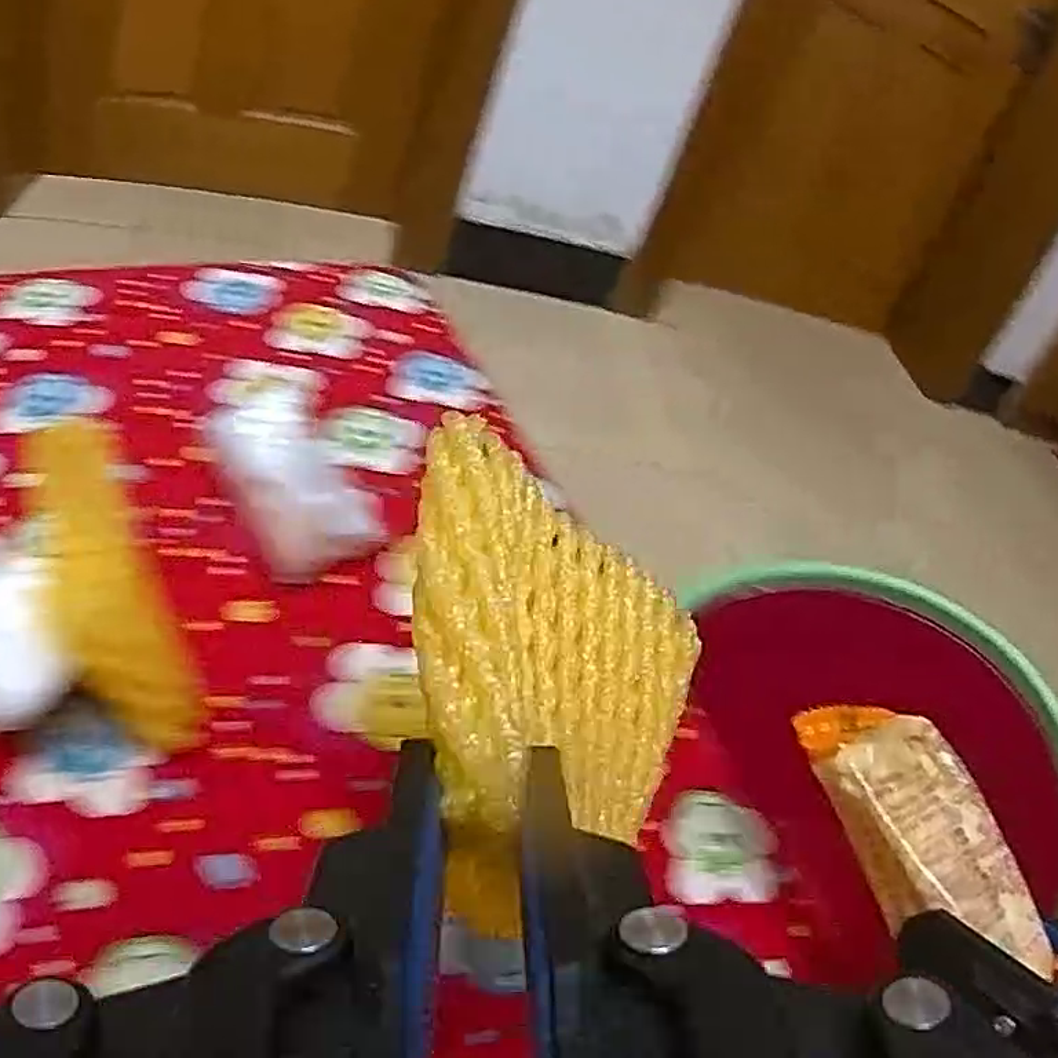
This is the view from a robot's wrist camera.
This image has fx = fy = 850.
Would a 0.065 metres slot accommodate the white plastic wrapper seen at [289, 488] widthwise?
Yep.

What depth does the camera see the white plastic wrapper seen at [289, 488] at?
I'd estimate 0.252 metres.

